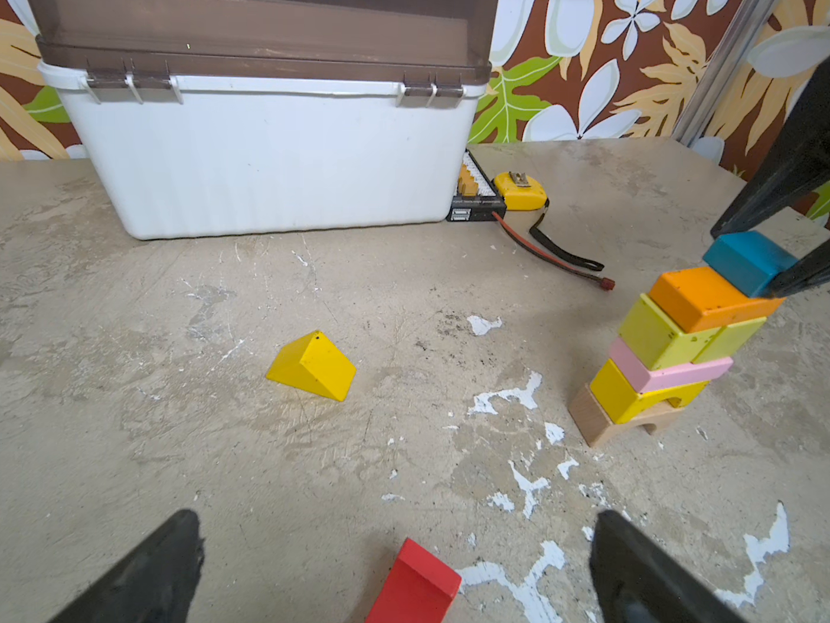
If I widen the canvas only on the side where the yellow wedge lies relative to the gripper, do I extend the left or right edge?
left
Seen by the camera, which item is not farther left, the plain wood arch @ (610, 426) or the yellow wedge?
the plain wood arch
